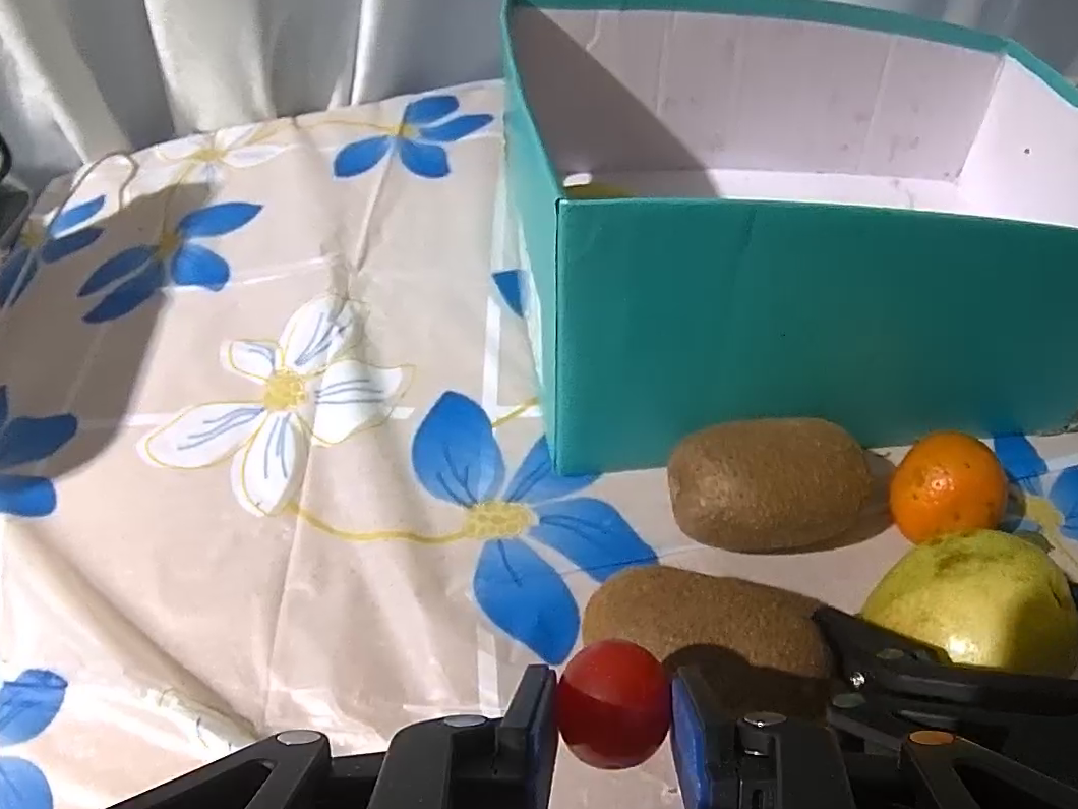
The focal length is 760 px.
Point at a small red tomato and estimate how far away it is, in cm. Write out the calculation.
Location: (611, 714)
Edges: (612, 640), (612, 769)
Apparent size = 769 - 640 = 129 px
Physical size ~ 2.4 cm
Distance from the camera = focal length * physical size / apparent size = 760 * 2.4 / 129 = 14.1 cm
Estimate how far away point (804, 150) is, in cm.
38.4
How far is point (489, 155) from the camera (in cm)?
38.6
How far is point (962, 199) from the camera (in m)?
0.401
